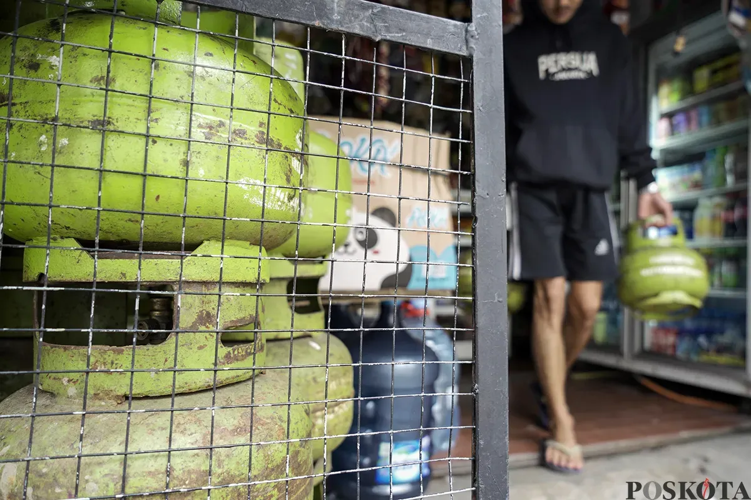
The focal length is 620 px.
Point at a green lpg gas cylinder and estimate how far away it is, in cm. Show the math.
Pixel: (320, 172)
Edge pixels: (286, 45), (330, 252)
Apparent span = sqrt((330 - 286)^2 + (252 - 45)^2) = 212 px
Actual span ≈ 28.6 cm
Depth = focal length * actual span / apparent span = 620 * 28.6 / 212 = 83.6 cm
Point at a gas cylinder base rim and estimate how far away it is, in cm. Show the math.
Pixel: (145, 263)
Edge pixels: (23, 263), (269, 267)
Apparent span = sqrt((269 - 23)^2 + (267 - 263)^2) = 246 px
Actual span ≈ 23.4 cm
Depth = focal length * actual span / apparent span = 620 * 23.4 / 246 = 59.0 cm
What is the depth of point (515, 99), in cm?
125.2
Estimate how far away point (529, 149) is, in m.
1.201
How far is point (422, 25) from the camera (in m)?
0.625
